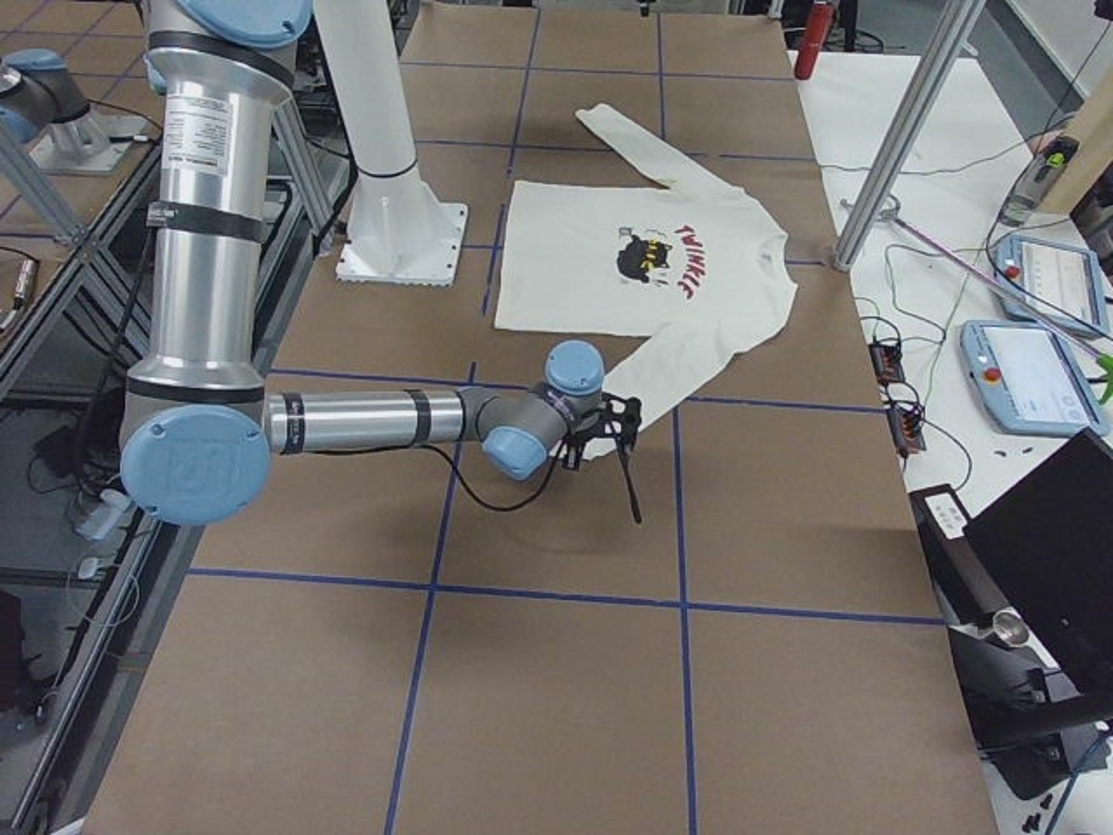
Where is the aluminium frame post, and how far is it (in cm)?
(952, 32), 101.8 cm
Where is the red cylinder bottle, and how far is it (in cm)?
(818, 28), 198.5 cm
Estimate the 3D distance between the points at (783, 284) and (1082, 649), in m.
0.834
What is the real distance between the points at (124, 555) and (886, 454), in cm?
196.4
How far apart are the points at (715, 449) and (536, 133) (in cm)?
107.7
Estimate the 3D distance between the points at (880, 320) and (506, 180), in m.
0.970
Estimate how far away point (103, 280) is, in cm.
162.2
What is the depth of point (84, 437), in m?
2.019
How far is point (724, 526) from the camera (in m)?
1.089
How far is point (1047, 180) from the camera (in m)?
1.643
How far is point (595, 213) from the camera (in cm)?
156.2
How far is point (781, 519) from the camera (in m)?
1.096
